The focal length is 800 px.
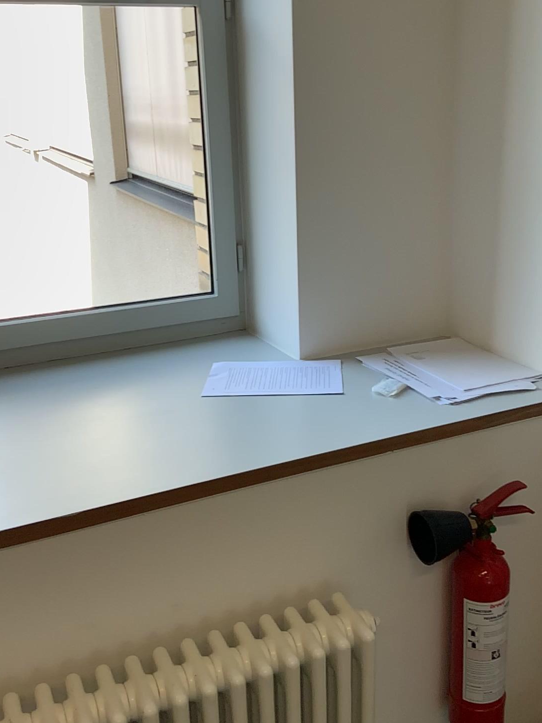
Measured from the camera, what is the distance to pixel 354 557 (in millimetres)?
1503

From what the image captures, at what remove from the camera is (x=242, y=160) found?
1.97 metres

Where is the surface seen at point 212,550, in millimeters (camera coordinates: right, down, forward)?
(-99, 318, 1367)

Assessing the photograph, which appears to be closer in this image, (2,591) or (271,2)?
(2,591)

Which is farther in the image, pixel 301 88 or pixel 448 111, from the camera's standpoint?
pixel 448 111

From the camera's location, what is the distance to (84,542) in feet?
4.15

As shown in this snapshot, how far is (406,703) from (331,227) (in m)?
1.03

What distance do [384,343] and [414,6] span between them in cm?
77

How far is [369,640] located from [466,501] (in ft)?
1.12

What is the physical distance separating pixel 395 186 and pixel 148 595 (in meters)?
1.05

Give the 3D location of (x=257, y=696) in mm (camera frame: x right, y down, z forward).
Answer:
(-22, 527, 1284)

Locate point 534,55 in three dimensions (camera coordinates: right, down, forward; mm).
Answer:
(526, -611, 1553)

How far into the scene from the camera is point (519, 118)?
1.63 m

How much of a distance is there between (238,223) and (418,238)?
0.47 meters

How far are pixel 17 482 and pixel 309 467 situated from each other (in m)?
0.48

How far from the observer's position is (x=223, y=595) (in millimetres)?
1400

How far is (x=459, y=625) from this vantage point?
154 centimetres

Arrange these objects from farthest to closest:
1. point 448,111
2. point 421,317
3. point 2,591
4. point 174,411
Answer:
1. point 421,317
2. point 448,111
3. point 174,411
4. point 2,591

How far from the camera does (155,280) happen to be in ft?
13.9

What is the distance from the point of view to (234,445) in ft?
4.64

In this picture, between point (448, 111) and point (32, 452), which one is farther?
point (448, 111)

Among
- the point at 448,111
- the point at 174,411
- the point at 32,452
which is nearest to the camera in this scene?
the point at 32,452

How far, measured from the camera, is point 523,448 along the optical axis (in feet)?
5.24
